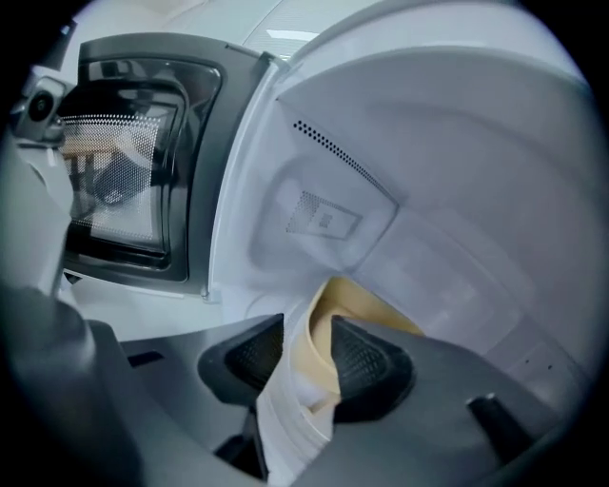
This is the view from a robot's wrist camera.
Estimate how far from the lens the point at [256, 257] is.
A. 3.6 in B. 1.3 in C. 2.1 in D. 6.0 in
D
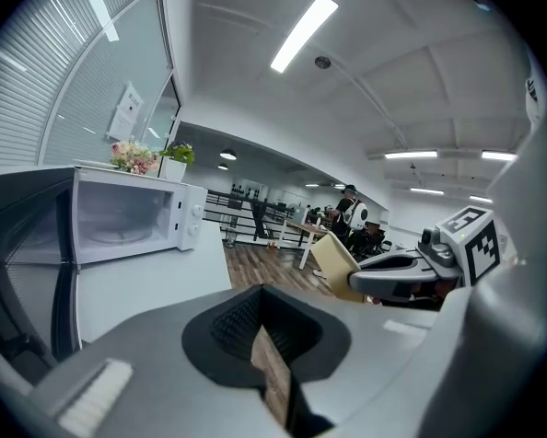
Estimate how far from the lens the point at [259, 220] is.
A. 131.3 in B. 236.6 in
A
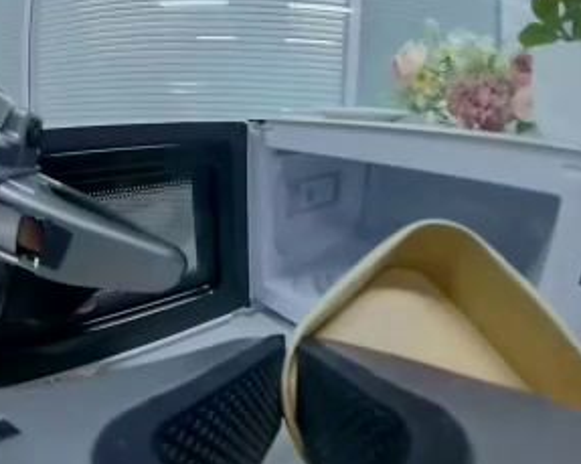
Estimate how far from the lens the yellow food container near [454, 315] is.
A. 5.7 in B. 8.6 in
A
